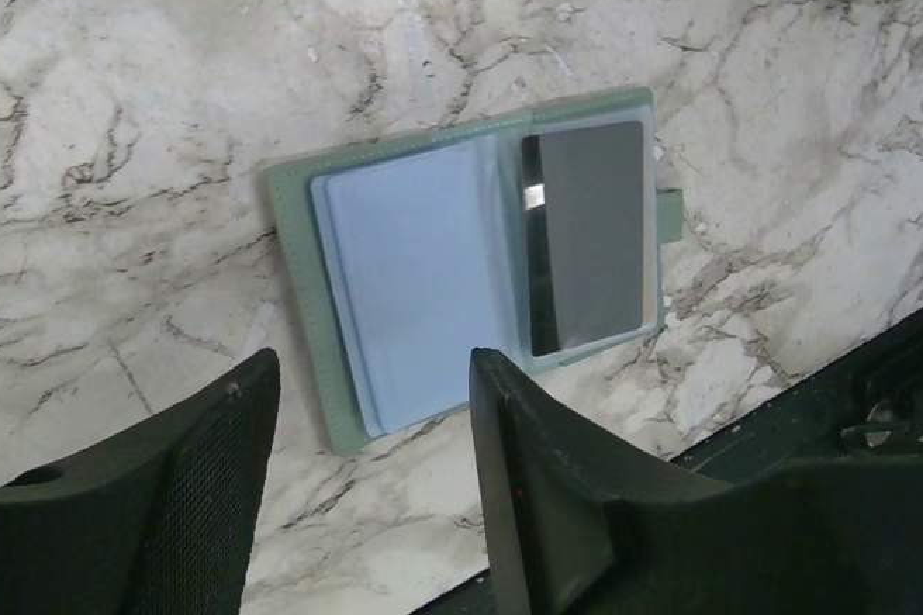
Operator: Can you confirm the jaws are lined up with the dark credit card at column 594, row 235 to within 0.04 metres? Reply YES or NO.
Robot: NO
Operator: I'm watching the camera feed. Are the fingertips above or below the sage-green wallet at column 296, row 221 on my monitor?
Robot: below
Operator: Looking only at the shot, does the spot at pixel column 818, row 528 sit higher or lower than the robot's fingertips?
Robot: lower
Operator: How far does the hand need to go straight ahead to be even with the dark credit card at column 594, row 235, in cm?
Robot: 8.3
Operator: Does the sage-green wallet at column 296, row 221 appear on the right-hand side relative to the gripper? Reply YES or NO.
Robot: NO
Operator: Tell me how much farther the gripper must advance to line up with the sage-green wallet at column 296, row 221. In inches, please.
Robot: 2.2
